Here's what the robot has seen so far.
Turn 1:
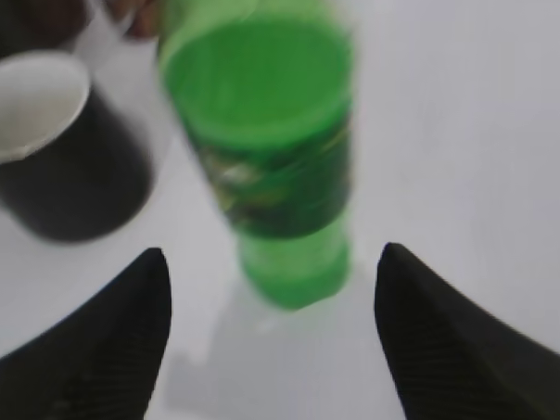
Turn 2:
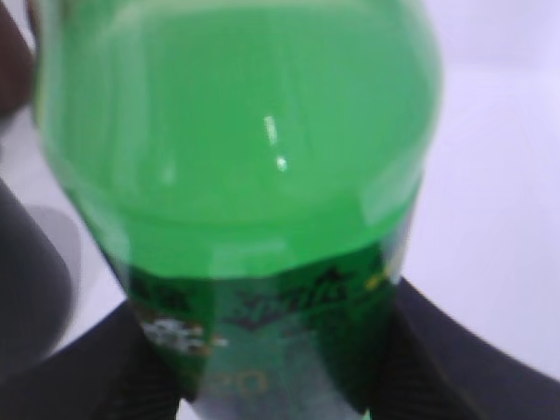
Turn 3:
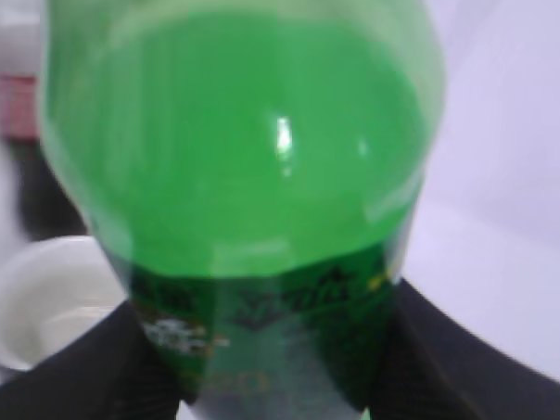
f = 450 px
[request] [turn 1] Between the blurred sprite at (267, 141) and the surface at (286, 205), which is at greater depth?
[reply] The surface at (286, 205).
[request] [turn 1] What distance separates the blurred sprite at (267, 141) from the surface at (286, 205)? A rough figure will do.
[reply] 3 cm.
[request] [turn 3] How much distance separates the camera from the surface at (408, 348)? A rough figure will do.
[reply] 8 cm.
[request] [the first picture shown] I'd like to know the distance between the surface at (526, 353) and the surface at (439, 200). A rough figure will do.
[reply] 20 cm.
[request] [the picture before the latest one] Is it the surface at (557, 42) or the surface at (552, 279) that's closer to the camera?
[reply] The surface at (552, 279).
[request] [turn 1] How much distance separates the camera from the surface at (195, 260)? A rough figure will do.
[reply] 26 cm.
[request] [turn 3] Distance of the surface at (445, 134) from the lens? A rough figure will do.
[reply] 41 cm.
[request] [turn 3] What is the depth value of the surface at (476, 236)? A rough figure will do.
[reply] 39 cm.
